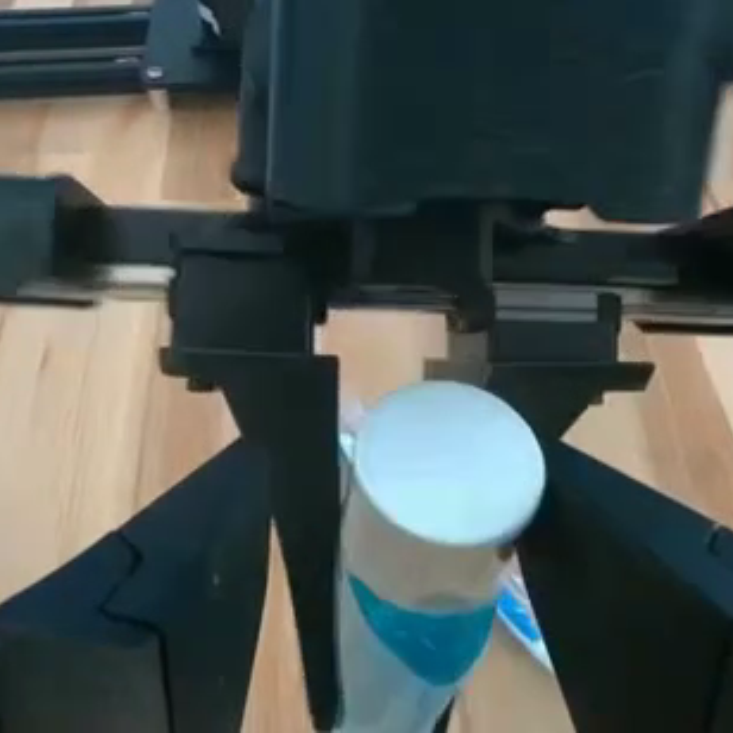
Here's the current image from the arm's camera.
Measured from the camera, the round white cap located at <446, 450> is 8.5 centimeters away.
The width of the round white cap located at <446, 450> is 2.1 centimeters.
